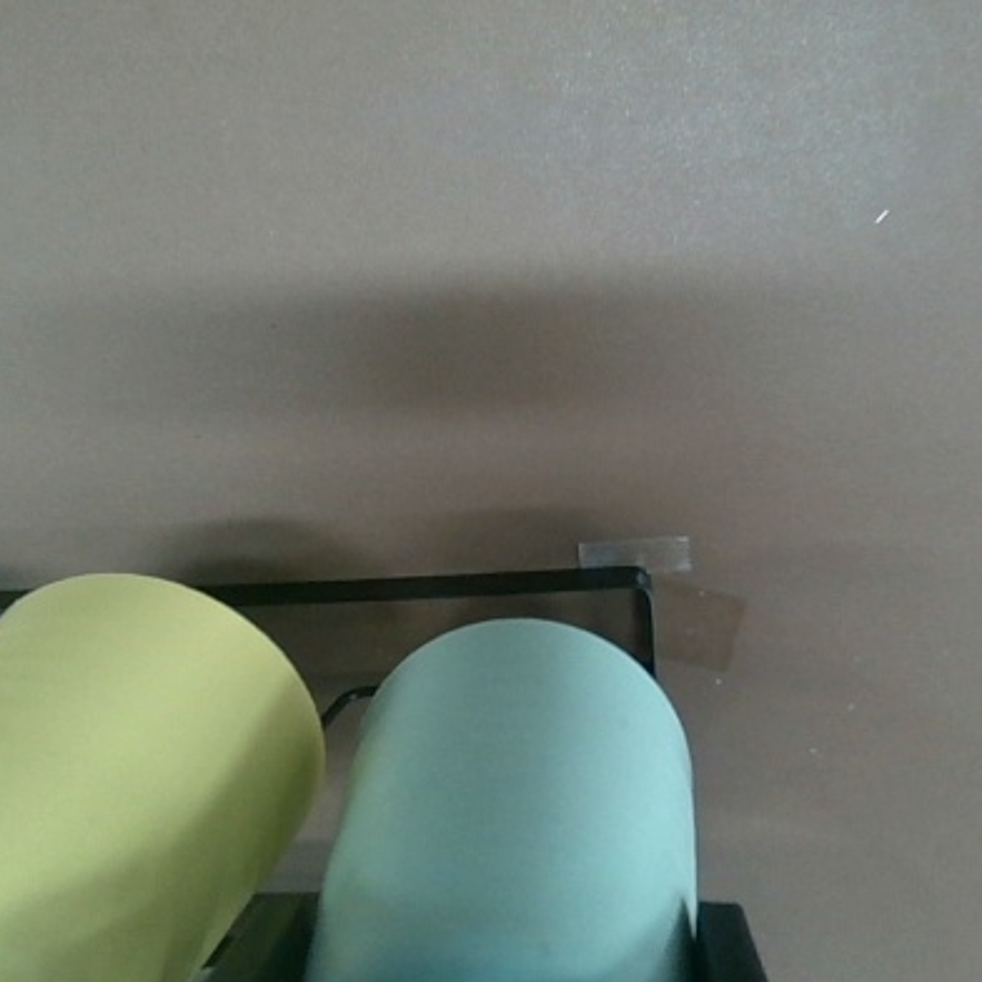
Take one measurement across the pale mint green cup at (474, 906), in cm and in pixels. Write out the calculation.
Actual size ≈ 5.3 cm
Endpoints: (321, 906), (692, 906)
Apparent size = 692 − 321 = 371 px
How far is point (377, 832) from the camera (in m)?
0.143
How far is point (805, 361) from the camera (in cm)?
24.5
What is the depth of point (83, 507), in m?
0.268
